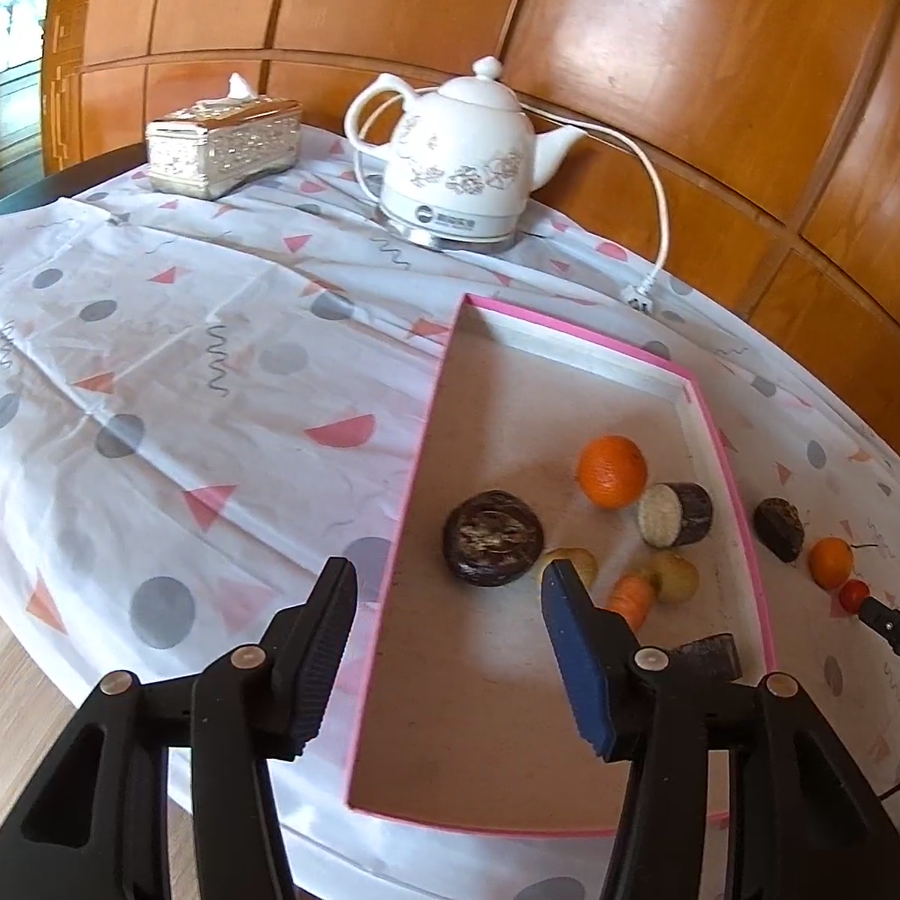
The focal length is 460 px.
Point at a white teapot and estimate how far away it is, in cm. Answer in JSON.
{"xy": [465, 158], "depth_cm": 35.1}
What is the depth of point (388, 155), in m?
0.384
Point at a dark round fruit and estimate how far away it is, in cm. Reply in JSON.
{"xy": [490, 535], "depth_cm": 18.7}
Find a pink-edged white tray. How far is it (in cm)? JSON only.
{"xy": [469, 738], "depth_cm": 15.0}
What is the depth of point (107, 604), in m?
0.148
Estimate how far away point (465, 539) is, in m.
0.187
